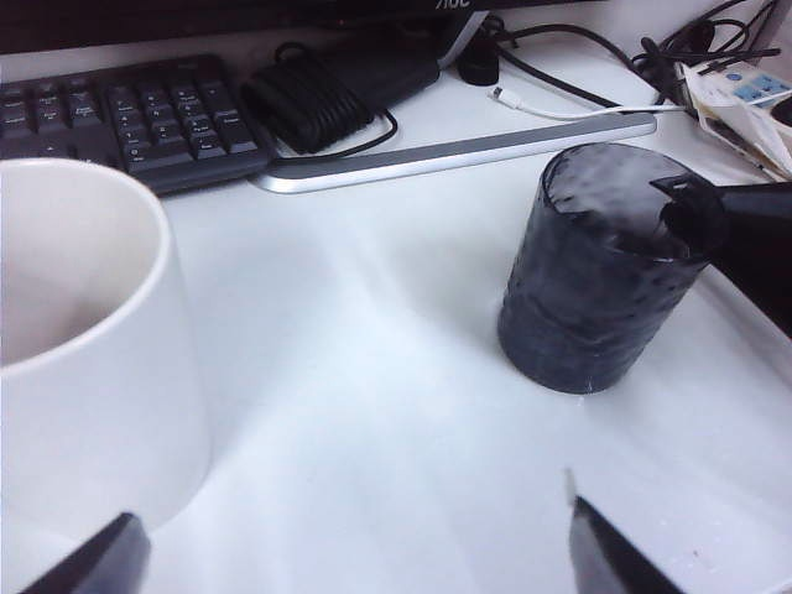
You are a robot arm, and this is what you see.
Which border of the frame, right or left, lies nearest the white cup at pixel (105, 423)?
Left

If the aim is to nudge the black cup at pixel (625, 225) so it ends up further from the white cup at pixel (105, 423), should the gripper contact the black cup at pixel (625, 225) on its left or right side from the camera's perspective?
Left

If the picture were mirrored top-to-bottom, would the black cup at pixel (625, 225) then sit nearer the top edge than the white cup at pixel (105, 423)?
No

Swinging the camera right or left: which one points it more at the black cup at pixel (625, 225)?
Right

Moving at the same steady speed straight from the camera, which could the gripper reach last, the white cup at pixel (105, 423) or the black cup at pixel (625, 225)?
The black cup

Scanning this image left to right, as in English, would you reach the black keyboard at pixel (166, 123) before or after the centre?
Before

